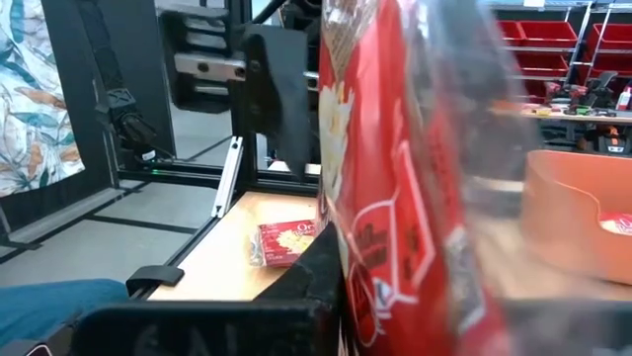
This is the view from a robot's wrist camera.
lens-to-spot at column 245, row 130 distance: 56 cm
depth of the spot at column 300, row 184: 60 cm
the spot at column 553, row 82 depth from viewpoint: 305 cm
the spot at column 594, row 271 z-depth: 38 cm
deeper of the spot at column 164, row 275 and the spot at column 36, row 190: The spot at column 36, row 190
